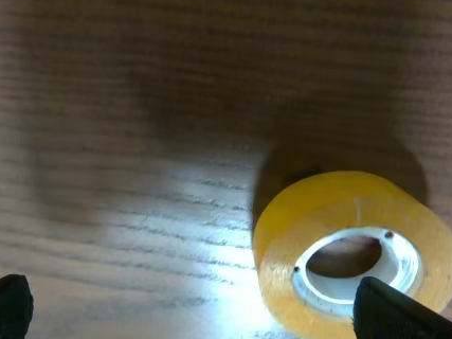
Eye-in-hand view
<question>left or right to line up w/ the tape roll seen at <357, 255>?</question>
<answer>right</answer>
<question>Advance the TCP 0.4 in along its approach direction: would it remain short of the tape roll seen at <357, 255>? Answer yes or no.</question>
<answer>yes</answer>
